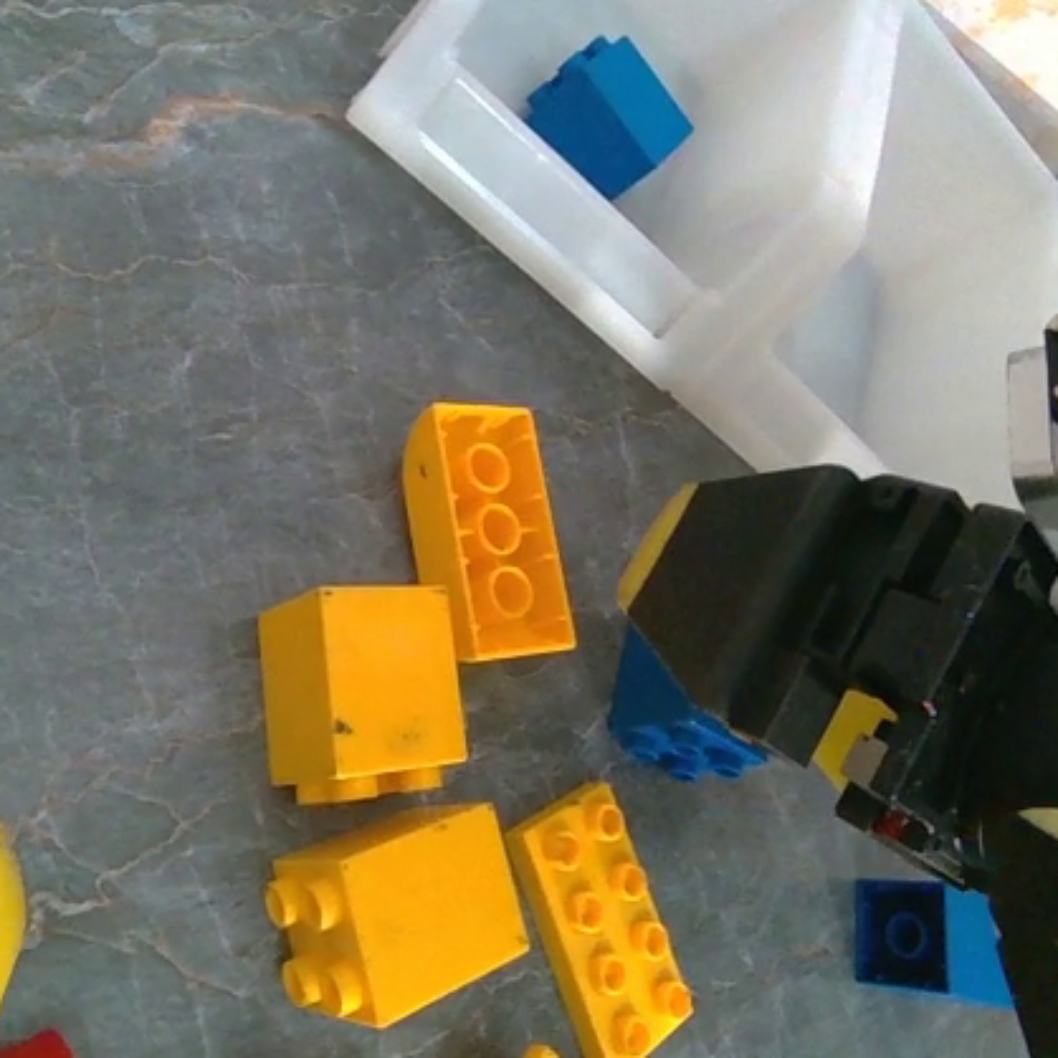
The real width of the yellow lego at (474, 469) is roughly 3.6 cm.
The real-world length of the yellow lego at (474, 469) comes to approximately 6.4 cm.
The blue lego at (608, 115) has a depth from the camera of 30.8 cm.
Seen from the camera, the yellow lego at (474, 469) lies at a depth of 25.8 cm.
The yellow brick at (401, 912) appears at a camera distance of 19.4 cm.
